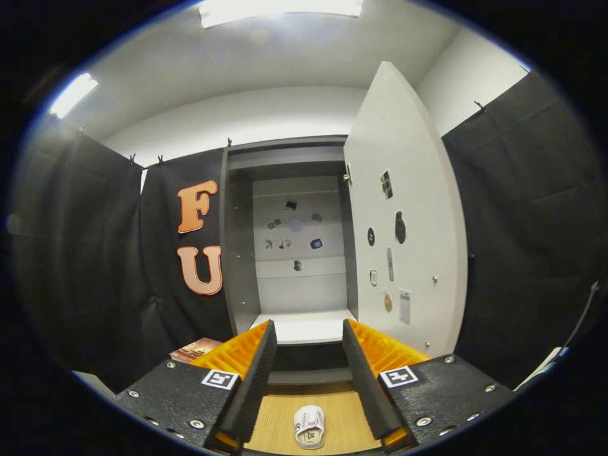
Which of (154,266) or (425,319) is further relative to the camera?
(154,266)

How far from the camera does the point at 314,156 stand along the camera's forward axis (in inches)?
20.73

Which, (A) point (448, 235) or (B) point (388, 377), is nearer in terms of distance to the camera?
(B) point (388, 377)

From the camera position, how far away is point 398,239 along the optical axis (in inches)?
10.18

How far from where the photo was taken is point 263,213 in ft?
2.58

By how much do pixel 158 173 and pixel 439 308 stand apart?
141.9 cm

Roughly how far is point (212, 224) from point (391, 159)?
2.882ft

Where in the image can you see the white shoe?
(309, 426)

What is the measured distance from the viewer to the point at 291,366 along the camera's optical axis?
1.752 ft

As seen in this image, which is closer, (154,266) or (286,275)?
(286,275)

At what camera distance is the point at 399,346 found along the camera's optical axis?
9.0cm

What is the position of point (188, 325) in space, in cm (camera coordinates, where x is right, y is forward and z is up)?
(-62.7, 86.9, -58.6)

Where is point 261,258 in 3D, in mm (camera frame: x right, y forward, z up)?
(-157, 755, -127)

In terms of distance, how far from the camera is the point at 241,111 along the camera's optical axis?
123.9 cm

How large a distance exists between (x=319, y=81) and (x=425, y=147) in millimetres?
1720

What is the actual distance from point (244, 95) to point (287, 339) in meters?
1.81

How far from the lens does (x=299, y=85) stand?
133.8 cm

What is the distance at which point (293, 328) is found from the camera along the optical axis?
21.41 inches
